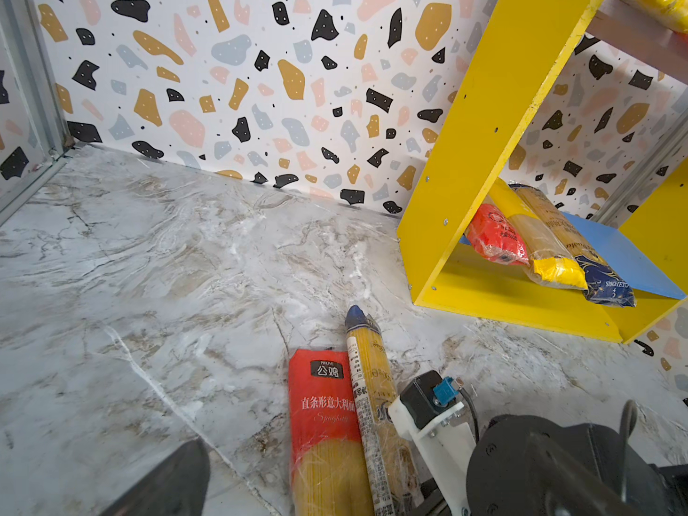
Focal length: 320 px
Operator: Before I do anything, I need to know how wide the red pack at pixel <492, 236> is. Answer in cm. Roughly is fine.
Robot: Just about 8 cm.
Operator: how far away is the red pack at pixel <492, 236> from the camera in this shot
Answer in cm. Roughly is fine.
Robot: I'd estimate 40 cm.
